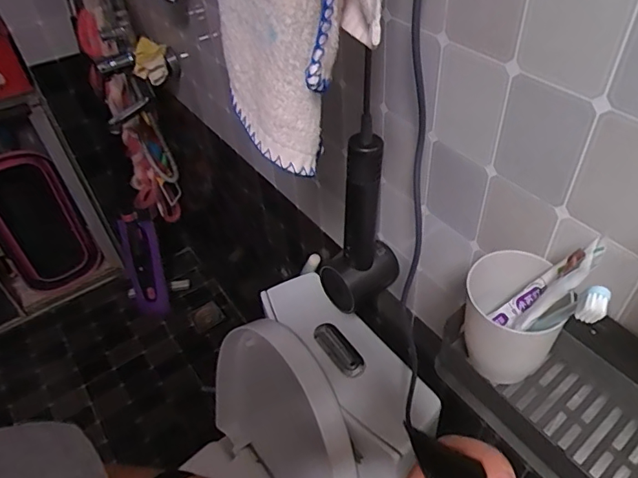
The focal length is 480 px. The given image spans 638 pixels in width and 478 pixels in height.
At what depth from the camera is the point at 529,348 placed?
374 mm

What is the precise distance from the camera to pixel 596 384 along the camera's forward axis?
0.406 metres

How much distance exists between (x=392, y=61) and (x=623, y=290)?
31.1cm

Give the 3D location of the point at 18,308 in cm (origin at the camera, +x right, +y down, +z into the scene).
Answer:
(-108.6, 24.9, 186.0)

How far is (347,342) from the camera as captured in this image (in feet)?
2.629

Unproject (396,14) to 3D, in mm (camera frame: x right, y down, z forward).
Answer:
(75, -215, 443)

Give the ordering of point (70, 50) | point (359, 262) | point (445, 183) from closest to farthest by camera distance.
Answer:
point (445, 183), point (359, 262), point (70, 50)

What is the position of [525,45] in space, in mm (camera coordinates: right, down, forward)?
(155, -145, 338)

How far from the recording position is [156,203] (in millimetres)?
1734

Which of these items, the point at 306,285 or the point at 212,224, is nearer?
the point at 306,285

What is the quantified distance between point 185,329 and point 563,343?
5.338 ft

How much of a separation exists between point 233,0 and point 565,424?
405 millimetres

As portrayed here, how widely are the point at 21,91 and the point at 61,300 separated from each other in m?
0.868

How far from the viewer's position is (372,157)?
0.510 m

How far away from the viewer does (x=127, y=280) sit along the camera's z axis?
6.677ft

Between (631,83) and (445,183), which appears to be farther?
(445,183)

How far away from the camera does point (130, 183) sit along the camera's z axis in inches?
66.42

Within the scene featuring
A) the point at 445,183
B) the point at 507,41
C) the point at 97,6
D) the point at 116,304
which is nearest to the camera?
the point at 507,41

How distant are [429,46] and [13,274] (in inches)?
76.09

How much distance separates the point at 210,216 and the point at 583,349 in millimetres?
1634

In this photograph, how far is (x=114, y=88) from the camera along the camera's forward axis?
4.554 feet

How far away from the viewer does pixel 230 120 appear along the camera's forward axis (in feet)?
3.202
